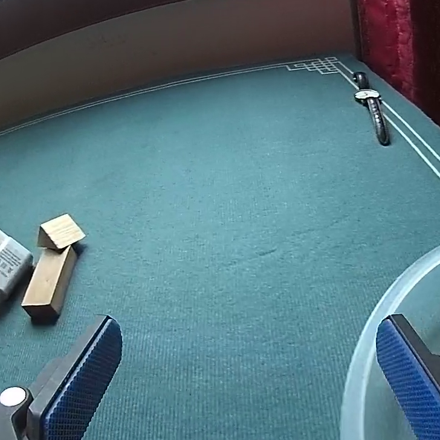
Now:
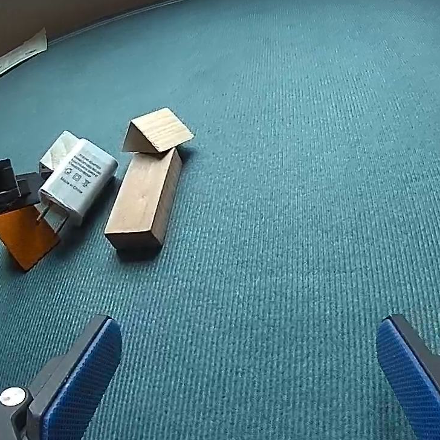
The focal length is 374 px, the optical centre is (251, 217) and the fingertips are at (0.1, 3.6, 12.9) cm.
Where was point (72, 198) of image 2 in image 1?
[0, 280]
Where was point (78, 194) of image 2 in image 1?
[4, 277]
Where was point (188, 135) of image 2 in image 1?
[81, 235]
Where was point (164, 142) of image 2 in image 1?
[62, 241]
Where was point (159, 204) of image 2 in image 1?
[57, 286]
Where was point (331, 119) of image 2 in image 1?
[182, 219]
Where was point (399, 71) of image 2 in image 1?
[248, 171]
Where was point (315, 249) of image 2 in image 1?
[153, 316]
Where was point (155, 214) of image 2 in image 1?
[53, 293]
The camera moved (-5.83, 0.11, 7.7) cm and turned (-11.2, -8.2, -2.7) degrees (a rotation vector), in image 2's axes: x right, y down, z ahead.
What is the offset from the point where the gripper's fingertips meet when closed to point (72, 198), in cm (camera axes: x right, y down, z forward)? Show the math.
In image 1: (0, 280)
Lens distortion: too large to triangulate
Depth ≈ 18.6 cm
Right of the camera ≈ -9.7 cm
Down from the camera ≈ -1.0 cm
From the fingertips = (right, down, depth) - fingertips = (-9.7, -1.0, 18.6) - (0.1, 3.6, 12.9) = (-9.8, -4.6, 5.7) cm
Would the fingertips close on that exact spot? no
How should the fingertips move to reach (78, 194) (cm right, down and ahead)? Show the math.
In image 1: (4, 277)
Lens distortion: too large to triangulate
Depth ≈ 18.9 cm
Right of the camera ≈ -9.5 cm
Down from the camera ≈ -1.3 cm
From the fingertips = (right, down, depth) - fingertips = (-9.5, -1.3, 18.9) - (0.1, 3.6, 12.9) = (-9.6, -4.9, 6.0) cm
Would the fingertips close on that exact spot? no
